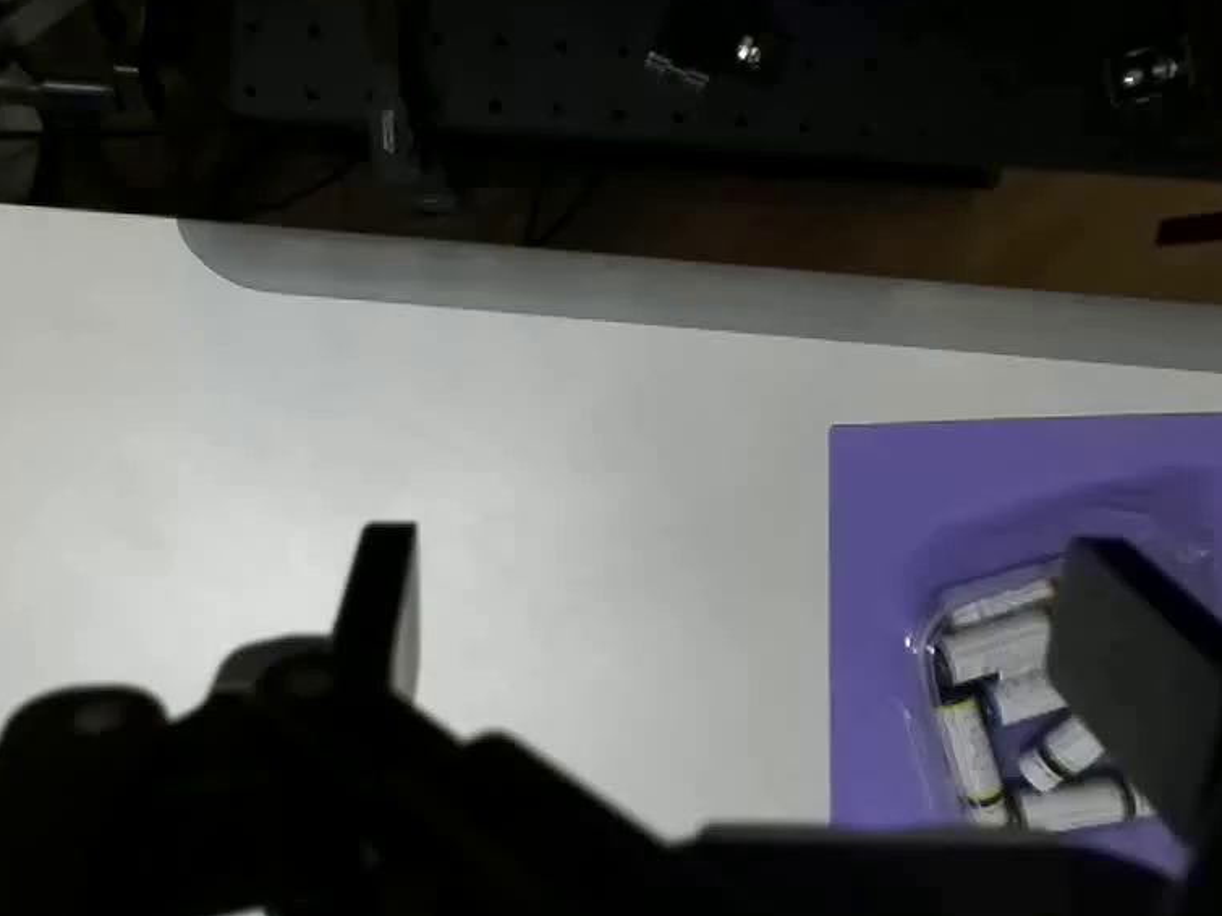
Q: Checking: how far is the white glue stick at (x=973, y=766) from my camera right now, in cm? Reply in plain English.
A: 63.2 centimeters.
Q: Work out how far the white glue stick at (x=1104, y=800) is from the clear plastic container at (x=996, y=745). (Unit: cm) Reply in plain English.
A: Looks like 6.3 centimeters.
